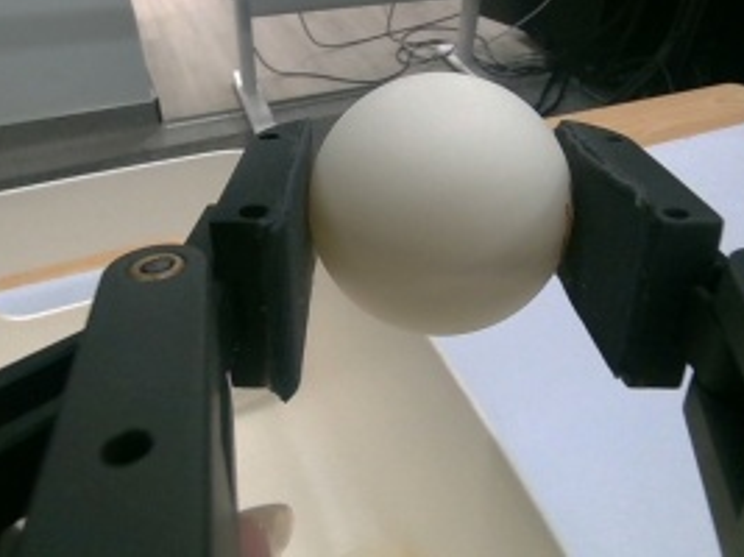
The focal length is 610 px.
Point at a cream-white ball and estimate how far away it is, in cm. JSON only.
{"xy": [438, 201], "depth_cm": 9.5}
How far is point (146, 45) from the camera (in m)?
2.379
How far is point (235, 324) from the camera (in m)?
0.083
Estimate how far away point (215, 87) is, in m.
2.140
